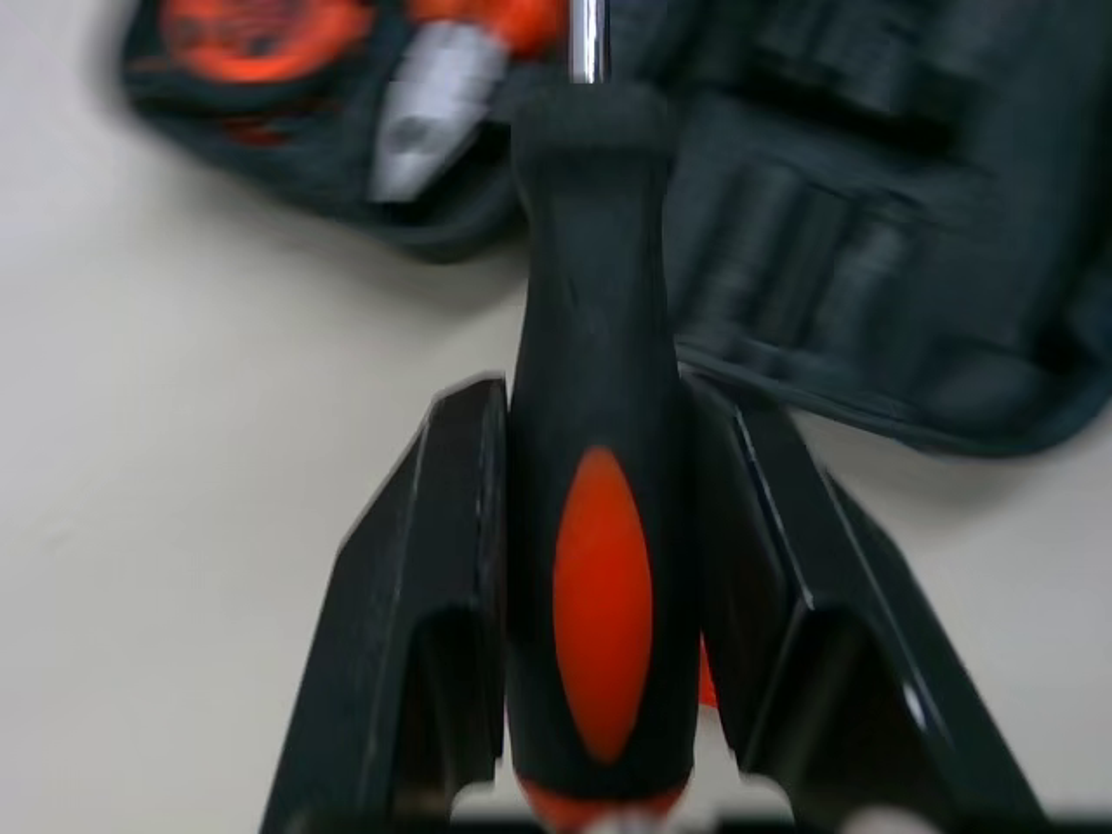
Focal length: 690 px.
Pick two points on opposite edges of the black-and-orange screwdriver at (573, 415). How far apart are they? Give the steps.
Physical size ≈ 2.0 cm
Edge pixels: (511, 415), (683, 415)
Size in the image = 683 - 511 = 172 px
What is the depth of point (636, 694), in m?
0.07
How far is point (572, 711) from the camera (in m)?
0.07
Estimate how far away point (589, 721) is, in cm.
7.0
